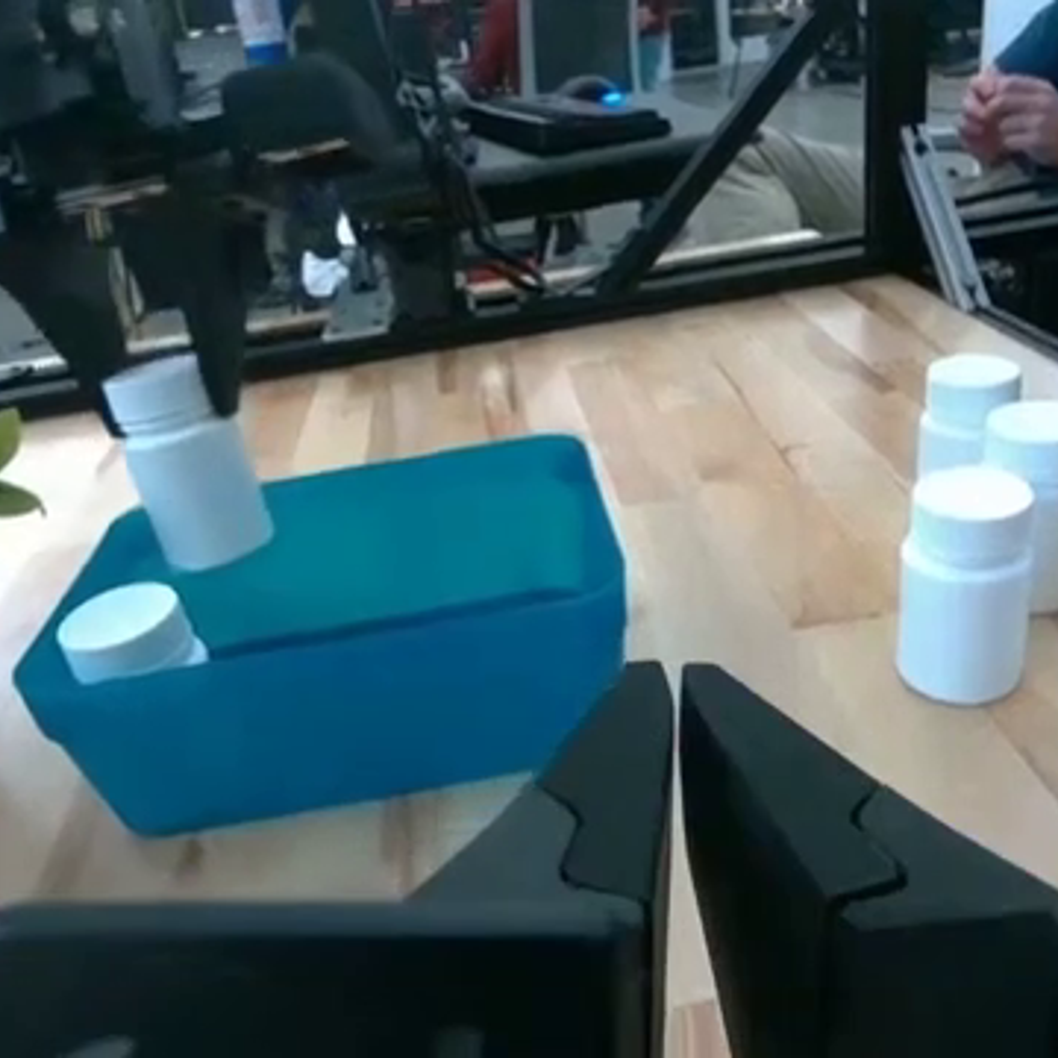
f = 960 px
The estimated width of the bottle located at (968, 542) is 0.04m.
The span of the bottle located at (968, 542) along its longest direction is 0.08m.
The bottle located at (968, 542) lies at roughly 0.29m from the camera.
